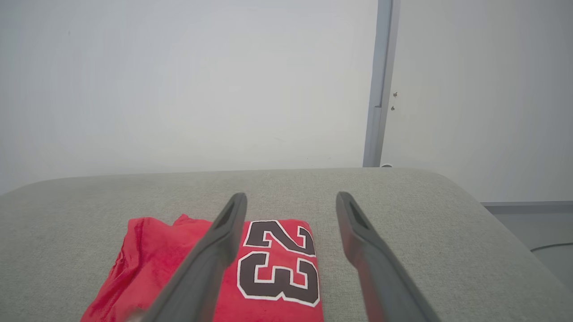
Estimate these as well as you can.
Query: Is the separation between pixel x=129, y=94 and the camera under 45 cm?
A: No
B: Yes
Result: A
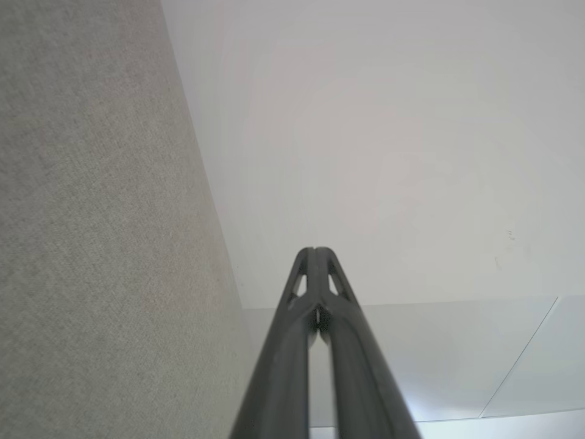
Query: Is the separation between pixel x=161, y=130 and the camera under 20 cm?
A: Yes
B: No
Result: B
